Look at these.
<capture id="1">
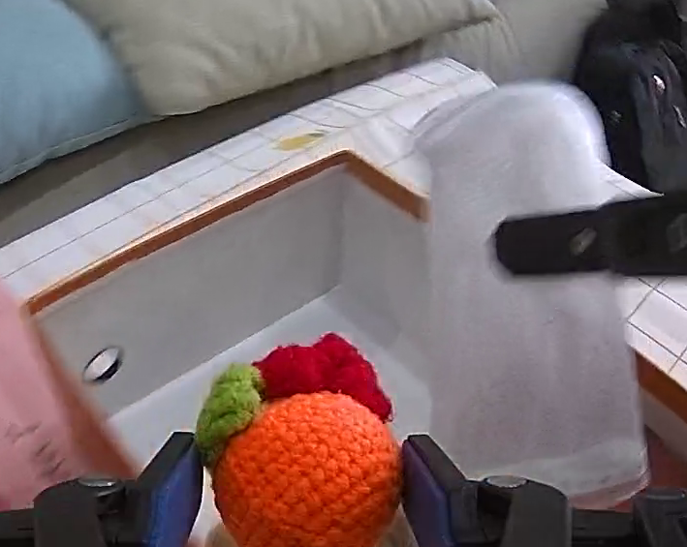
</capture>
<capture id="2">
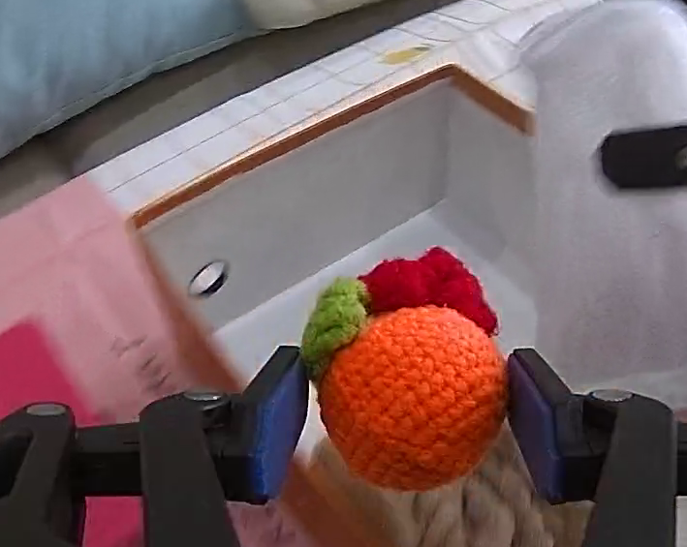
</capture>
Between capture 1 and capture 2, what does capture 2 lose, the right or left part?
right
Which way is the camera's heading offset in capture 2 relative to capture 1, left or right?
left
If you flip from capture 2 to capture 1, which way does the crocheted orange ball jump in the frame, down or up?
down
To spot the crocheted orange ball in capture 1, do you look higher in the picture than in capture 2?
no
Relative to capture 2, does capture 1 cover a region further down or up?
up
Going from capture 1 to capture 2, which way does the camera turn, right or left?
left
